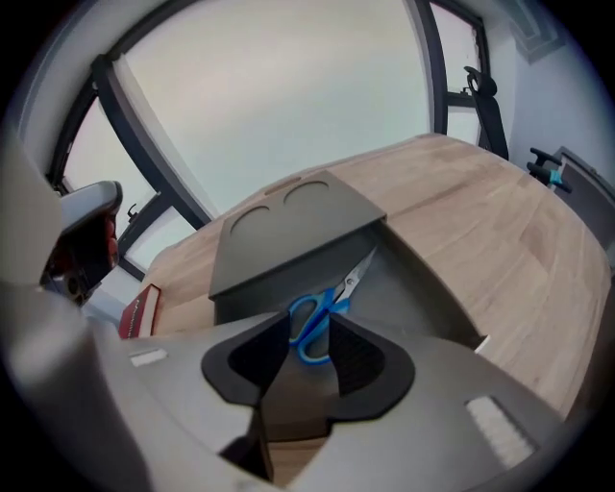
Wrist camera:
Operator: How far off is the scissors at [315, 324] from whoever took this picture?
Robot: 5.6 in
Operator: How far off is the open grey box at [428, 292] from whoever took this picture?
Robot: 4.8 in
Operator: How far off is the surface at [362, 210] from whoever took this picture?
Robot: 6.8 in
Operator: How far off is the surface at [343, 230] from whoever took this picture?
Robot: 6.4 in
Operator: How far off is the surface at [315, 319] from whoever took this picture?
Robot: 5.6 in
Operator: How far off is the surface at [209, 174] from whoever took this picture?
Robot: 25.1 in
